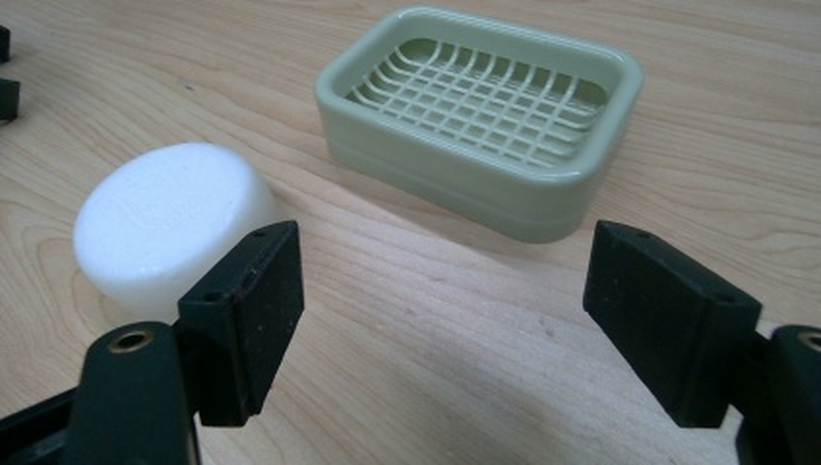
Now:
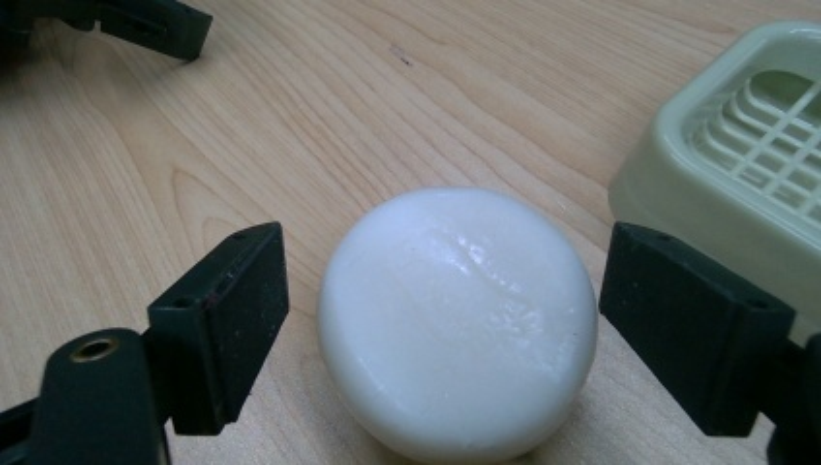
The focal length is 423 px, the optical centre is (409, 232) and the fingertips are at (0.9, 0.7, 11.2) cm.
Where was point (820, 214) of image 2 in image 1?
[434, 116]
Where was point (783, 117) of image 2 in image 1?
[422, 65]
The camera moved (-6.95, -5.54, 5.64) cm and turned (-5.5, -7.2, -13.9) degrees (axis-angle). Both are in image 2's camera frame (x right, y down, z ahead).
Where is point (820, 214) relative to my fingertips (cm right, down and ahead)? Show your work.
In image 1: (434, 116)
Lens distortion: small
Corrected for the turn = (434, 116) rotated by (5.5, 7.2, 13.9) degrees = (523, 85)
Disparity in x = 523 - 820 = -297 px
Pixels from centre = 523 - 409 = 114 px
Depth = (focal length × move right - pixels from centre × move ahead) / disparity = (423 × (-6.95) - 114 × 5.64) / (-297) = (-2939.85 - 642.96) / (-297) = -3582.81 / (-297) = 12.1 cm
Right of the camera = (x - centre x) × depth / focal length = (820 - 409) × 12.1 / 423 = 11.8 cm
Down from the camera = (y - centre y) × depth / focal length = (214 - 232) × 12.1 / 423 = -0.5 cm
From the fingertips = (right, down, depth) - fingertips = (11.8, -0.5, 12.1) - (0.9, 0.7, 11.2) = (10.9, -1.2, 0.9) cm
Between the fingers? no
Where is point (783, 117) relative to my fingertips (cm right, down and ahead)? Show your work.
In image 1: (422, 65)
Lens distortion: small
Corrected for the turn = (422, 65) rotated by (5.5, 7.2, 13.9) degrees = (525, 28)
Disparity in x = 525 - 783 = -258 px
Pixels from centre = 525 - 409 = 116 px
Depth = (focal length × move right - pixels from centre × move ahead) / disparity = (423 × (-6.95) - 116 × 5.64) / (-258) = (-2939.85 - 654.24) / (-258) = -3594.09 / (-258) = 13.9 cm
Right of the camera = (x - centre x) × depth / focal length = (783 - 409) × 13.9 / 423 = 12.3 cm
Down from the camera = (y - centre y) × depth / focal length = (117 - 232) × 13.9 / 423 = -3.8 cm
From the fingertips = (right, down, depth) - fingertips = (12.3, -3.8, 13.9) - (0.9, 0.7, 11.2) = (11.4, -4.5, 2.7) cm
Between the fingers? no
